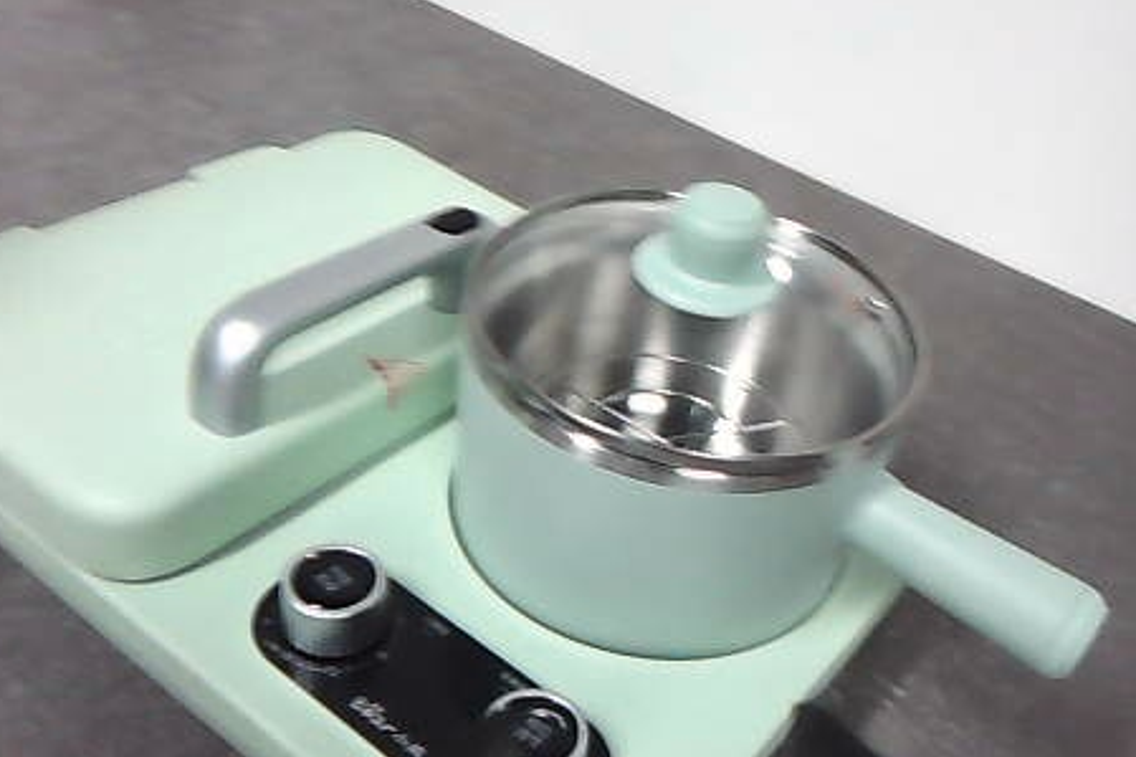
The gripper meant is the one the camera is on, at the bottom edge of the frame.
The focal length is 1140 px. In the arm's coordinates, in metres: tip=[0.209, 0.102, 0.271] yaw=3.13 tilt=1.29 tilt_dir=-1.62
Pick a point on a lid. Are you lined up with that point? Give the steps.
Lid: at (727, 312)
Going straight down, the gripper lands: below the image
Error right in the image ≈ 0.034 m
Error up in the image ≈ 0.236 m
Image right, in the arm's axes = (cos(yaw), sin(yaw)) = (cos(3.13), sin(3.13)) = (-1.000, 0.012)
Image up, in the arm's axes = (-sin(yaw), cos(yaw)) = (-0.012, -1.000)
Move = error right × image right + error up × image up = 0.034 × (-1.000, 0.012) + 0.236 × (-0.012, -1.000) = (-0.037, -0.236) m
Goal = tip + move = (0.209, 0.102) + (-0.037, -0.236) = (0.172, -0.134) m
Length of the move = √((-0.037)² + (-0.236)²) = 0.239 m
Lined up (within 0.02 m)? 0.239 ≥ 0.02, so no
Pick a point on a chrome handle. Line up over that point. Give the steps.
Chrome handle: at (436, 246)
Going straight down, the gripper lands: below the image
Error right in the image ≈ -0.068 m
Error up in the image ≈ 0.312 m
Image right, in the arm's axes = (cos(yaw), sin(yaw)) = (cos(3.13), sin(3.13)) = (-1.000, 0.012)
Image up, in the arm's axes = (-sin(yaw), cos(yaw)) = (-0.012, -1.000)
Move = error right × image right + error up × image up = -0.068 × (-1.000, 0.012) + 0.312 × (-0.012, -1.000) = (0.064, -0.313) m
Goal = tip + move = (0.209, 0.102) + (0.064, -0.313) = (0.273, -0.211) m
Length of the move = √(0.064² + (-0.313)²) = 0.319 m
Lined up before moving (within 0.02 m)? 0.319 ≥ 0.02, so no
